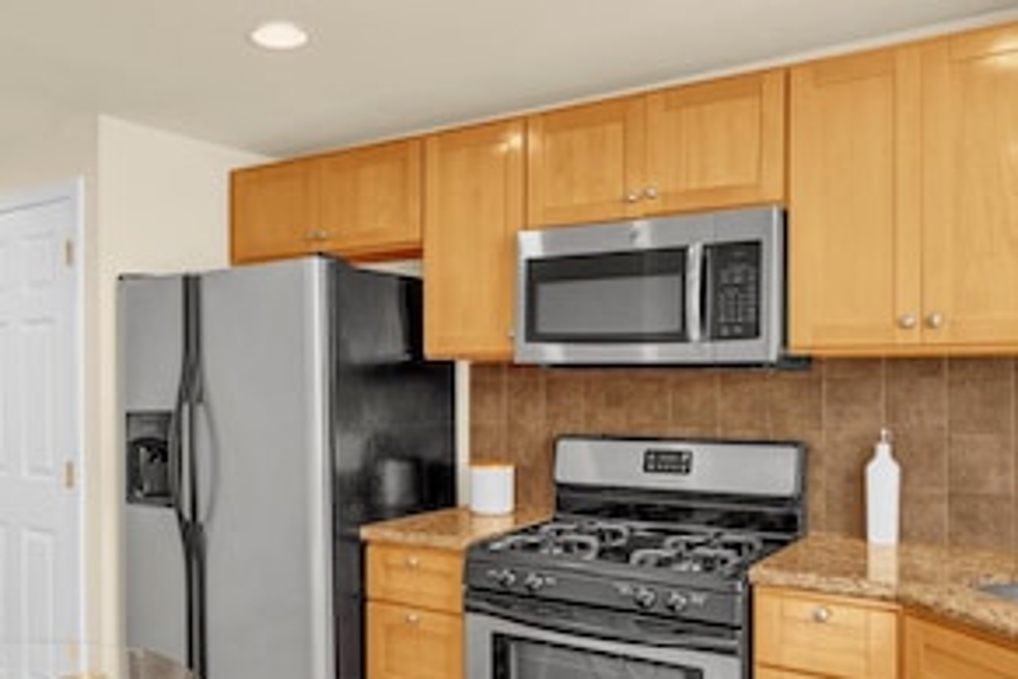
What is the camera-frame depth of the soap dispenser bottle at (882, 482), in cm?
267.8
